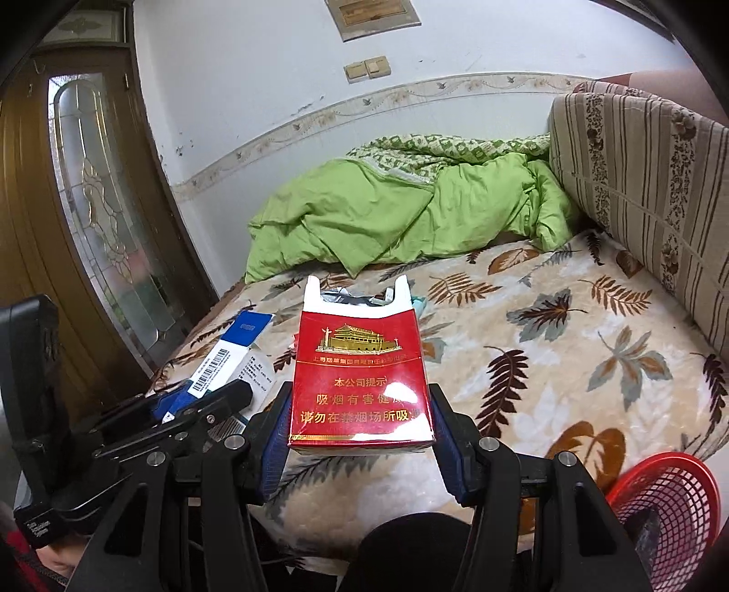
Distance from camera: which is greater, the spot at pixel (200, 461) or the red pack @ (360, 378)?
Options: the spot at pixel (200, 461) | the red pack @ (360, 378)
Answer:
the red pack @ (360, 378)
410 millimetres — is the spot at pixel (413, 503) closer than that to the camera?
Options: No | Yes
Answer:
Yes
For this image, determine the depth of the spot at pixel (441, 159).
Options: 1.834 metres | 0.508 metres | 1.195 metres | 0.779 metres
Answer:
0.779 metres
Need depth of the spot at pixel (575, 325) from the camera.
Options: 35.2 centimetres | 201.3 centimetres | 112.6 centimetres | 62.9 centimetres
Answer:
35.2 centimetres
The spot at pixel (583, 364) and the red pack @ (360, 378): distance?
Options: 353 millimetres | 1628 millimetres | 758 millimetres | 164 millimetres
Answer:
353 millimetres
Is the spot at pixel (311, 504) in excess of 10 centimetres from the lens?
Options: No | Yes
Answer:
Yes
